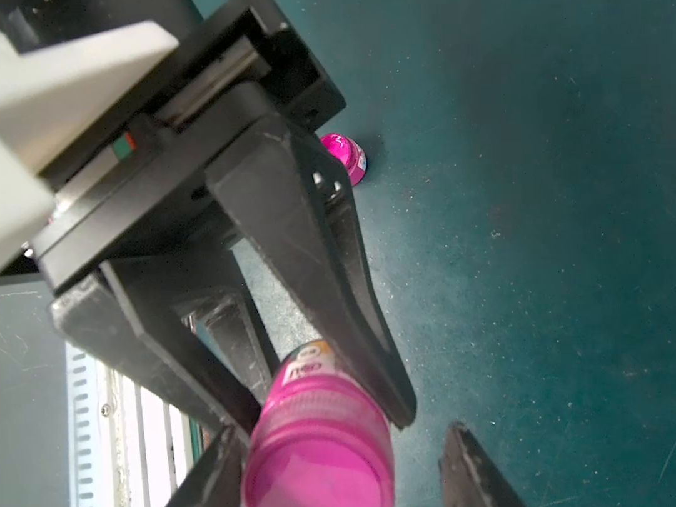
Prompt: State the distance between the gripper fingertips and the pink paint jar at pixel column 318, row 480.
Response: 0.010 meters

